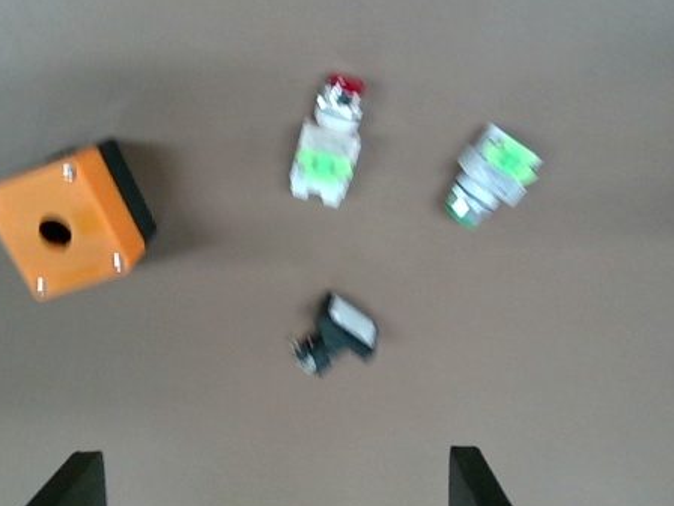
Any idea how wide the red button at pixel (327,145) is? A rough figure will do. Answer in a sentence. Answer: From the image, the width of the red button at pixel (327,145) is estimated at 39 mm.
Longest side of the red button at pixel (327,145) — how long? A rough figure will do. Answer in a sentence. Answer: The estimated length of the red button at pixel (327,145) is 81 mm.
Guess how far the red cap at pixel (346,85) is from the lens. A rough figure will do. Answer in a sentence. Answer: The range from the camera to the red cap at pixel (346,85) is 369 mm.
